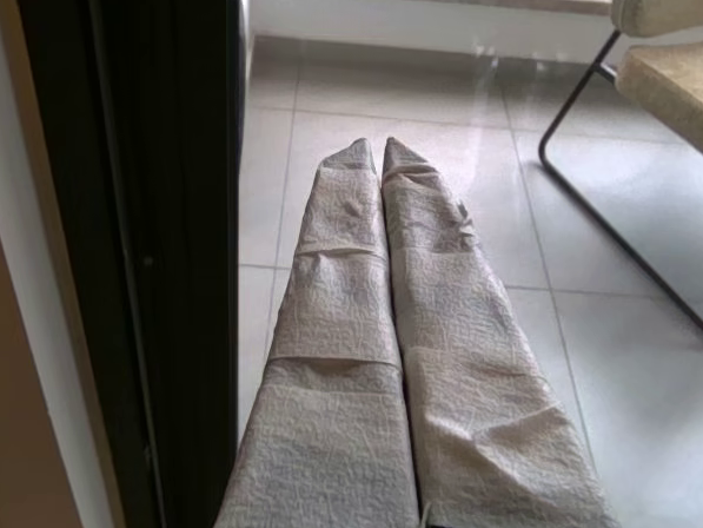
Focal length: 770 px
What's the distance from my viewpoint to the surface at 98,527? Roughly 29.2 in
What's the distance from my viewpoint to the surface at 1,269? Roughly 18.0 in
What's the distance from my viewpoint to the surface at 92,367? Roughly 25.9 in
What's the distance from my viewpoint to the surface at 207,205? Roughly 24.1 in
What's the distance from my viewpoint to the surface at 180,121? Roughly 21.7 in
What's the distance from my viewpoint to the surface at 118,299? Roughly 23.5 in
